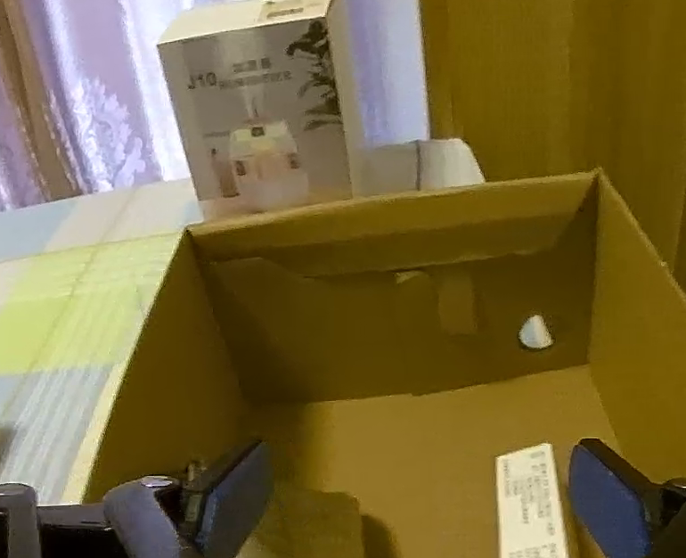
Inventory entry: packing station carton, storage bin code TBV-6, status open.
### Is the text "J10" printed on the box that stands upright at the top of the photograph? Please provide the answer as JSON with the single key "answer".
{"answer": "yes"}

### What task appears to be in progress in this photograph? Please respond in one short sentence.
A gripper appears to be placing a small white box into an open carton or taking it out.

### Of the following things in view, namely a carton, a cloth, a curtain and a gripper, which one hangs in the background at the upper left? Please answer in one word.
Curtain

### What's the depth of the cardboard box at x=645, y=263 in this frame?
257 mm

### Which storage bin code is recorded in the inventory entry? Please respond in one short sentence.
The recorded storage bin code is TBV-6.

